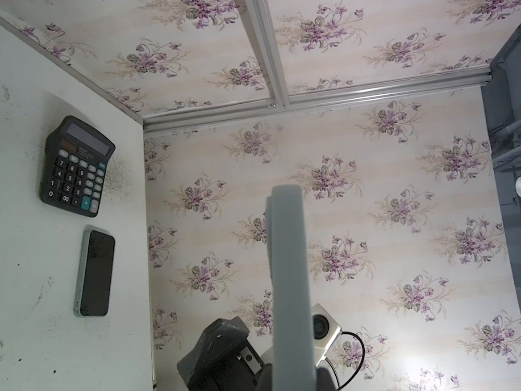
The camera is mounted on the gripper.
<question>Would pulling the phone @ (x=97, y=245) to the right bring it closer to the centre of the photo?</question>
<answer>yes</answer>
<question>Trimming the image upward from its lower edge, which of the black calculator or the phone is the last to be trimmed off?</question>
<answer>the black calculator</answer>
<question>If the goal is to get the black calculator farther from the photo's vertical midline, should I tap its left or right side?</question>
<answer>right</answer>
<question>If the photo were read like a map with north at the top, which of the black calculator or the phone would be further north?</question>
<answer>the black calculator</answer>
